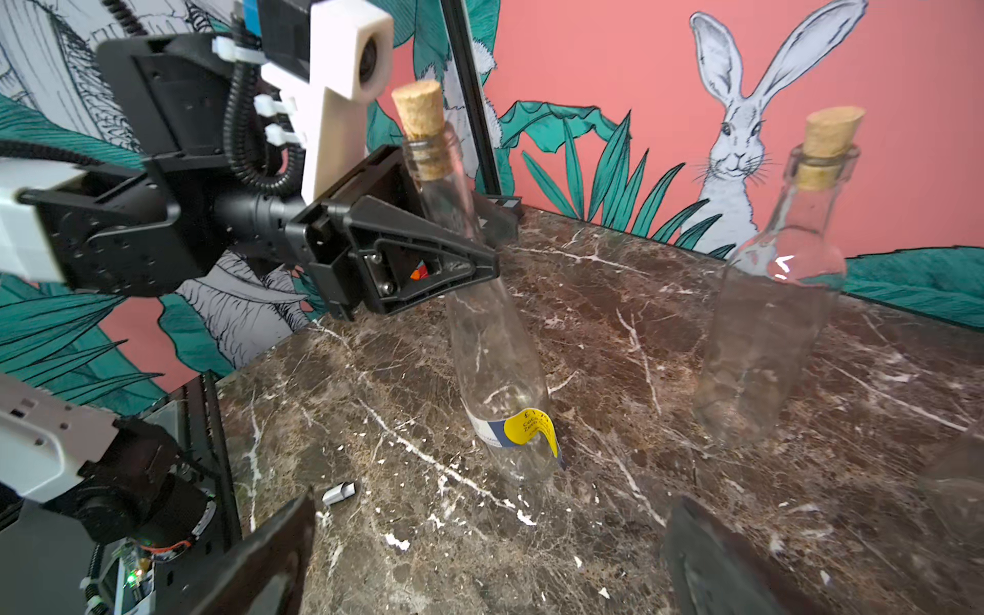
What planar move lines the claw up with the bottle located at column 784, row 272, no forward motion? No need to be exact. 0.19 m right / 0.01 m up
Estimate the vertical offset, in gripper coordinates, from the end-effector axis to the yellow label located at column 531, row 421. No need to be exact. 0.10 m down
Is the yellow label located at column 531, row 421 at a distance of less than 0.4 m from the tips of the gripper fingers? yes
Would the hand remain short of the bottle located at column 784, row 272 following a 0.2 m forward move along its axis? no
